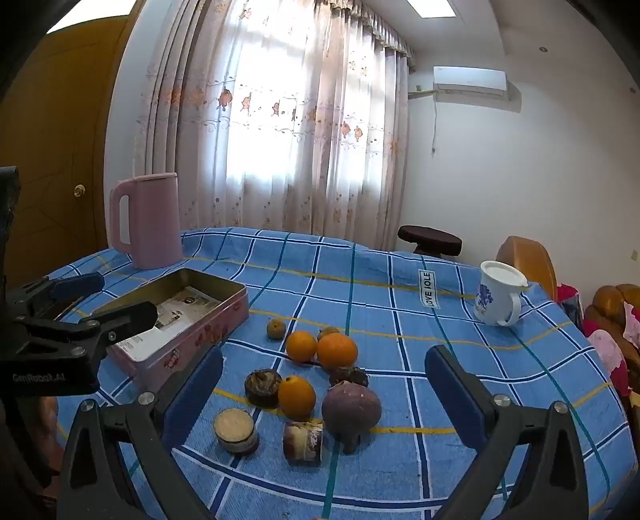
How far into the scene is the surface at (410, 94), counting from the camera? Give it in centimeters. 205.6 centimeters.
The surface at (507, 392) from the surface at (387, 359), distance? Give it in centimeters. 16.9 centimeters.
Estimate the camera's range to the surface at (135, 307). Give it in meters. 0.108 meters.
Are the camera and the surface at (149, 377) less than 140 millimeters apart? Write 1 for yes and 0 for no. 0
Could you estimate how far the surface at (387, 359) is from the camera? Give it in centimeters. 28.2 centimeters.
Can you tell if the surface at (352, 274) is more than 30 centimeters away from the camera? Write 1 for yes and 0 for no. 1
